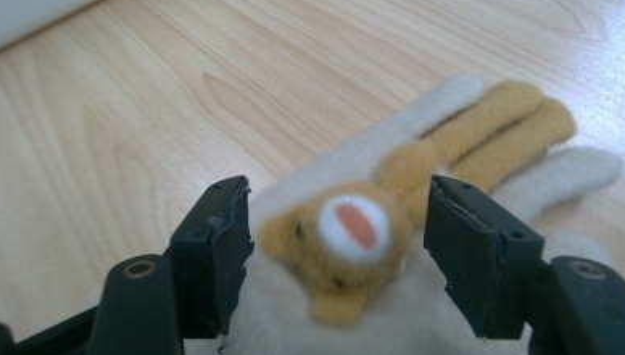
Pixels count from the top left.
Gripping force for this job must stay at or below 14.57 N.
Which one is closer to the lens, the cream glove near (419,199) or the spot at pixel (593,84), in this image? The cream glove near (419,199).
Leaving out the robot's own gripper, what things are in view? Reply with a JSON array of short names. ["brown teddy bear figure", "pale grey glove-like cloth", "light wood-grain surface"]
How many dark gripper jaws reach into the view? Two dark gripper jaws reach into the view.
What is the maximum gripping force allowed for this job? 14.57 N
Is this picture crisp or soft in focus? Soft and slightly blurry
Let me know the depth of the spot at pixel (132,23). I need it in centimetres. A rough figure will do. 20 centimetres.
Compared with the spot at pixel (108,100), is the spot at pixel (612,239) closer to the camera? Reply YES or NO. YES.
